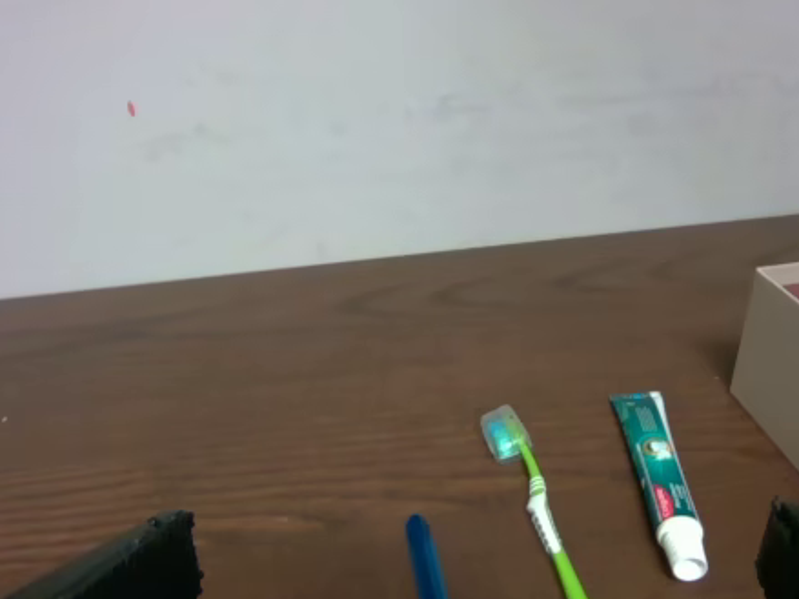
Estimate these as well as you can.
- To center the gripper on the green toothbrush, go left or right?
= right
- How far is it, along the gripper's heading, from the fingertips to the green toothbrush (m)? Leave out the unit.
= 0.220
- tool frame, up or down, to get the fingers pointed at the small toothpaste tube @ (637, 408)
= down
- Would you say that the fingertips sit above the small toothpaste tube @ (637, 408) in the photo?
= No.
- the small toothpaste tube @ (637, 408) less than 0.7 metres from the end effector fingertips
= Yes.
